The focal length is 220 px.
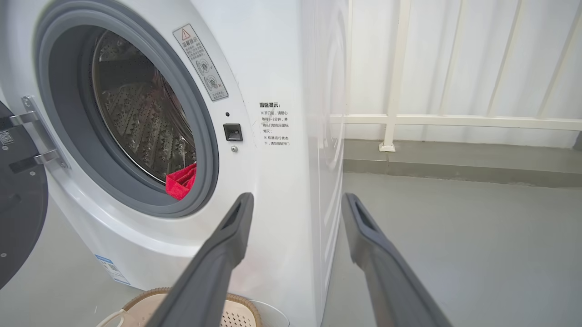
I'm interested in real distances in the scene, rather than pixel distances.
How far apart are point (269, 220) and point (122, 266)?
49.0 cm

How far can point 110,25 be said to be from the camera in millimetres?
254

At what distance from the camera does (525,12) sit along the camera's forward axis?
31.01 inches

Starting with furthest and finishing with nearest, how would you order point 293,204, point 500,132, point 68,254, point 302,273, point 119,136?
1. point 500,132
2. point 68,254
3. point 119,136
4. point 302,273
5. point 293,204

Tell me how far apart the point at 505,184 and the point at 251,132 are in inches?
46.30

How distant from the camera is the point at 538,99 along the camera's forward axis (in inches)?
35.64

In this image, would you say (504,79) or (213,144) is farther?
(504,79)

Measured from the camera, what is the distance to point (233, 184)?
324 mm

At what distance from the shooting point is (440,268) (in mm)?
618

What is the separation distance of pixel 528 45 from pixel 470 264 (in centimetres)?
93.2

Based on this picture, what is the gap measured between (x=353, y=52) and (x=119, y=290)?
131.1 centimetres

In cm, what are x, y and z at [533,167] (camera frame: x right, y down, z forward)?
(101.4, -5.7, 88.5)

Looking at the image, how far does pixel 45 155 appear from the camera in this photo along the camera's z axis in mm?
400

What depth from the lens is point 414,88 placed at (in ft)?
3.466

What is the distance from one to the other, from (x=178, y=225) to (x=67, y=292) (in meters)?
0.596

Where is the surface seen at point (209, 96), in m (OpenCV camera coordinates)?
(-0.097, -0.102, 0.266)

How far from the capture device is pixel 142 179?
488 mm

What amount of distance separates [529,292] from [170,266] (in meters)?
0.862

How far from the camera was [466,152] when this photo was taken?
1060 millimetres

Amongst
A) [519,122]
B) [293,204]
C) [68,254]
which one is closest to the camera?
[293,204]

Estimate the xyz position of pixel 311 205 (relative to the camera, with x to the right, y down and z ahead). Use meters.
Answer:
(0.026, 0.032, 0.288)

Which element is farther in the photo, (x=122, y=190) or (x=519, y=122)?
(x=519, y=122)
